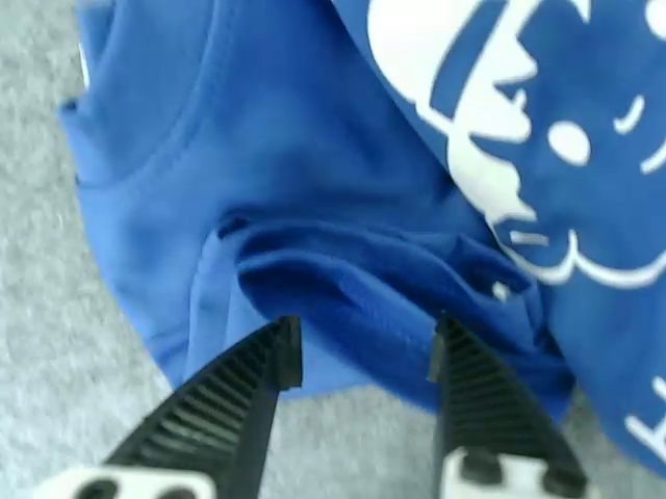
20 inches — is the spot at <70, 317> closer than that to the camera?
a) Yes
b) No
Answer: a
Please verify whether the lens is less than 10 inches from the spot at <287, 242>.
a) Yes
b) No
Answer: a
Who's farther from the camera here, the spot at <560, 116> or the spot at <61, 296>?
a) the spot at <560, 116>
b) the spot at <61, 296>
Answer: b
